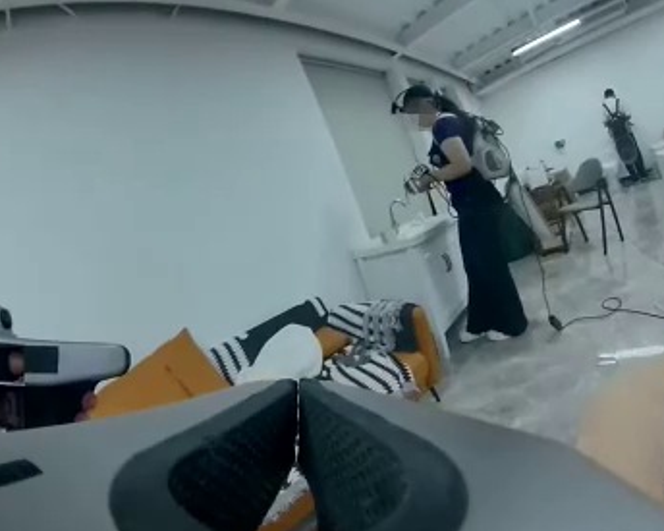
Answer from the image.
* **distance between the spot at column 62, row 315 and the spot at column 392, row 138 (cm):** 326
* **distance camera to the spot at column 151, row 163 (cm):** 124
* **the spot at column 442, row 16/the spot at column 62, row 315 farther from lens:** spot at column 442, row 16
